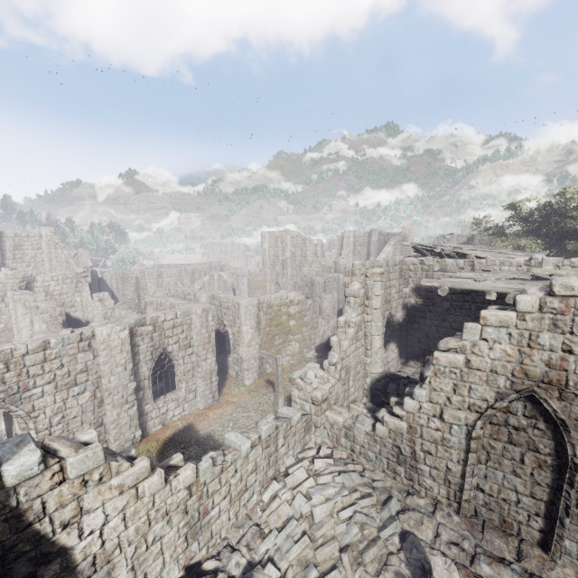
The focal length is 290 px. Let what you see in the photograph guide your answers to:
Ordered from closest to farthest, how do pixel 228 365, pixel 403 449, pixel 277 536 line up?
pixel 277 536 → pixel 403 449 → pixel 228 365

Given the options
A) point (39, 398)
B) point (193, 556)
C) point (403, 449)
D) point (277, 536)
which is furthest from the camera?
point (39, 398)

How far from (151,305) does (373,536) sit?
58.4ft

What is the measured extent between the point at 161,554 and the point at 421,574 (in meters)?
6.13

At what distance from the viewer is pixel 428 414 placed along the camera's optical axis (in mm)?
8656

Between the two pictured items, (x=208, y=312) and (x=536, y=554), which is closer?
(x=536, y=554)

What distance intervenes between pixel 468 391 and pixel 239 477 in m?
6.87

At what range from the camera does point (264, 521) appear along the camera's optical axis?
837cm

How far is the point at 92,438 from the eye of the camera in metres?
5.64

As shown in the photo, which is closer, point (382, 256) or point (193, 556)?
point (193, 556)

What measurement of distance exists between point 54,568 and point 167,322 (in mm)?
11747

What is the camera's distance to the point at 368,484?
929 cm

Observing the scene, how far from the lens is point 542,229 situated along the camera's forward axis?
23.7m

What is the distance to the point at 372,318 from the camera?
14016 millimetres

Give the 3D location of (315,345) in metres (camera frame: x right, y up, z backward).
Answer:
(2.47, -5.23, -26.78)

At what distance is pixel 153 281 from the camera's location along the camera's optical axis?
38000mm

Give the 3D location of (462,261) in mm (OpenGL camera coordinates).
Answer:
(9728, 1541, -16172)

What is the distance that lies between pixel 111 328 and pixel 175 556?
9714 mm

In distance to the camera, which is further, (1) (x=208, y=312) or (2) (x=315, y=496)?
(1) (x=208, y=312)

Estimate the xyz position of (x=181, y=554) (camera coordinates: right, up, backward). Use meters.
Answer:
(-2.56, -6.37, -6.93)

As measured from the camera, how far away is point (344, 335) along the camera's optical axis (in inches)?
509

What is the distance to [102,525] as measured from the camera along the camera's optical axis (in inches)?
214

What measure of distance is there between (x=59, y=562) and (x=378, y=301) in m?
12.8
